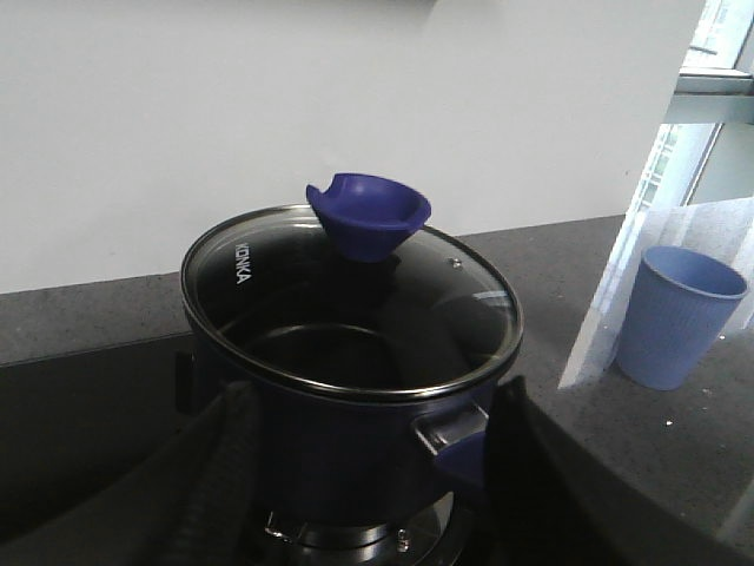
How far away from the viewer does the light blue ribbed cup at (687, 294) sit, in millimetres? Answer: ~449mm
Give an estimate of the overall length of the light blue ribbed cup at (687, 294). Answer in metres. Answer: ~0.122m
